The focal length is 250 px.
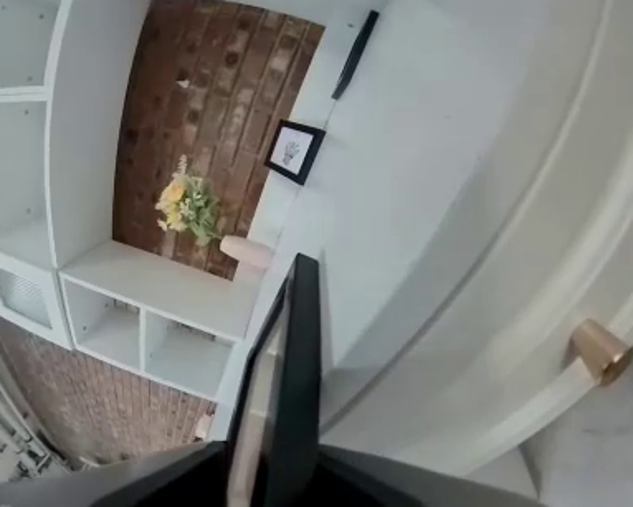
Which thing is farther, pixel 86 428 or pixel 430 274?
pixel 86 428

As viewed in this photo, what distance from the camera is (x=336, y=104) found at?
496 mm

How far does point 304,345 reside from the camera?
0.098 metres

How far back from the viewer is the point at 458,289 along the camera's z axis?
0.071m

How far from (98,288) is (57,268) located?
0.427 feet

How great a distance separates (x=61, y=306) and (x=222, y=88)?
70.6 centimetres

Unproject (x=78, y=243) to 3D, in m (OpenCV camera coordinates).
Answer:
(-0.590, -0.063, 0.470)

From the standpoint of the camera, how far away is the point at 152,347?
0.569 metres

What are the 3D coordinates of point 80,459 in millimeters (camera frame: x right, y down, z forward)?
(-2884, 2448, 1504)

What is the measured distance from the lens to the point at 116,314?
0.659 m

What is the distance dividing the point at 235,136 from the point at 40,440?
3.583m

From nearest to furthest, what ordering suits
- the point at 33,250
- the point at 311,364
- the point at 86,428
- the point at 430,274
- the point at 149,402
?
the point at 430,274, the point at 311,364, the point at 33,250, the point at 149,402, the point at 86,428

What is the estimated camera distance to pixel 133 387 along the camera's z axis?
96.8cm

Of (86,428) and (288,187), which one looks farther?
(86,428)

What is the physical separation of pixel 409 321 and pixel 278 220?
0.582 meters

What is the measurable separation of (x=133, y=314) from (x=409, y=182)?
3.021ft

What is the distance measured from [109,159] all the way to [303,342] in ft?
2.407

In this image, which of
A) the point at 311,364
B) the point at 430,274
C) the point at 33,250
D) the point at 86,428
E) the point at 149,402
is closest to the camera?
the point at 430,274

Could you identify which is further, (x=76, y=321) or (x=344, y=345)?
(x=76, y=321)

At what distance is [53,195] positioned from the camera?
0.355m

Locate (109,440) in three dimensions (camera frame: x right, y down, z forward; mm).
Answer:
(-1680, 1486, 1222)

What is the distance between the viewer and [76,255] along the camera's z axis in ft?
1.540

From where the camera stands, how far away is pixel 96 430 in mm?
1171
